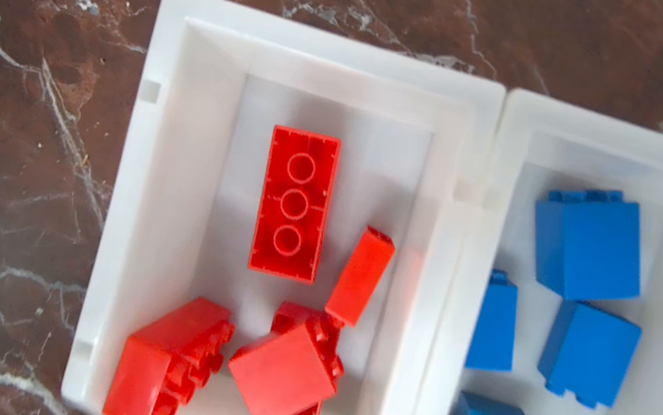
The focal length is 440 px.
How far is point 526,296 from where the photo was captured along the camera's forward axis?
0.220 m

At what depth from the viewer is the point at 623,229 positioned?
0.183 meters

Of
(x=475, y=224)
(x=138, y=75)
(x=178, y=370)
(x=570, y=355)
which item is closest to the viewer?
(x=475, y=224)

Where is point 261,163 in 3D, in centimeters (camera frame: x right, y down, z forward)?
(-3.6, -2.1, 22.8)

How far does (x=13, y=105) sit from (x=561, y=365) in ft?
1.001

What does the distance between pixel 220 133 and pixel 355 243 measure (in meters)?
0.083

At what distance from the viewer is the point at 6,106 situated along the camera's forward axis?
9.54 inches

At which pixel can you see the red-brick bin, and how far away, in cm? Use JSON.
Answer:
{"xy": [168, 83], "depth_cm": 15.2}

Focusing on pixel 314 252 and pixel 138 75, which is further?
pixel 138 75

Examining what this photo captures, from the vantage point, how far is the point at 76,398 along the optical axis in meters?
0.162

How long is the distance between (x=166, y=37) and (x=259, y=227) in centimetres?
8.6

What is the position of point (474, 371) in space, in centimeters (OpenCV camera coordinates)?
(7.2, 7.7, 22.4)

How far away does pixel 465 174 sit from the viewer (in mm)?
144

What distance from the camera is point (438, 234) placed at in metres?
0.146

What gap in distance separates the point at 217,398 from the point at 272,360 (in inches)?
1.81

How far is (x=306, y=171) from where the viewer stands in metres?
0.205

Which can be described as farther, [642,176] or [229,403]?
[229,403]

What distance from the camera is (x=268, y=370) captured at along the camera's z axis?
0.193m
